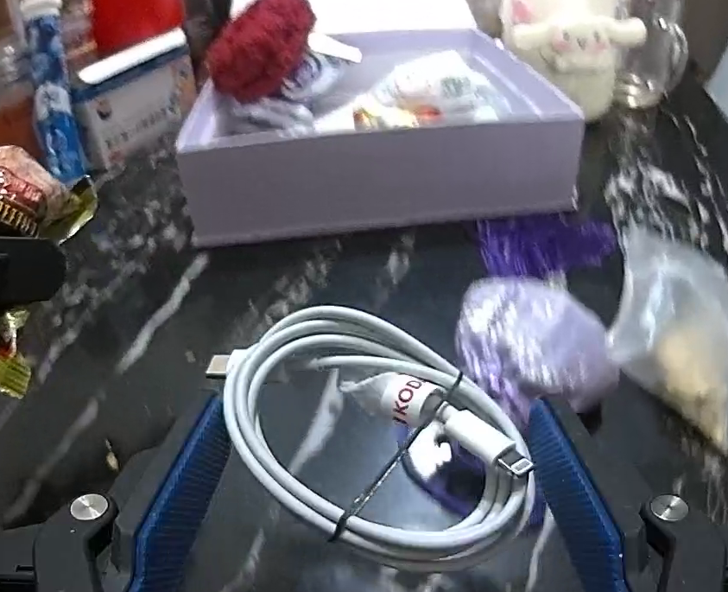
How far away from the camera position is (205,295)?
25.5 centimetres

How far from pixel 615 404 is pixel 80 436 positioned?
0.696ft

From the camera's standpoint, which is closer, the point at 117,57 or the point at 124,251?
the point at 124,251

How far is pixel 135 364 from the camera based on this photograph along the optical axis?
22.0cm

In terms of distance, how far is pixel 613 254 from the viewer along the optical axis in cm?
25.8

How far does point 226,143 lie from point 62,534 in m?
0.219

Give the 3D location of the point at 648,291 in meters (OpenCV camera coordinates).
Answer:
(0.108, 0.000, 0.181)

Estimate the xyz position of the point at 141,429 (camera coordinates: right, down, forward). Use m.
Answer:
(-0.088, 0.054, 0.193)

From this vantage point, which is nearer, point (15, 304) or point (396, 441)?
point (15, 304)

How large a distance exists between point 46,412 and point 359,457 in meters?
0.137

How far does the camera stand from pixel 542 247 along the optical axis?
0.868ft

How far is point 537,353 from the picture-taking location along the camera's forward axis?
0.549 feet

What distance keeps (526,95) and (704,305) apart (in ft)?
0.687

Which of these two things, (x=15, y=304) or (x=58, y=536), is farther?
(x=15, y=304)

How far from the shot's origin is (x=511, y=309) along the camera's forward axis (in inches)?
7.18

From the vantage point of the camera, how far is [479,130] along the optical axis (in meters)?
0.260

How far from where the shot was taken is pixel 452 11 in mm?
434

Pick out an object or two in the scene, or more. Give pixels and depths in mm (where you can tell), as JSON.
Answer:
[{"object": "white plush toy", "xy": [565, 39], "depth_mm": 320}, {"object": "clear bag", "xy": [686, 350]}, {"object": "purple pouch", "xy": [530, 341], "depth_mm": 170}, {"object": "coiled white cable", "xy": [483, 434]}]
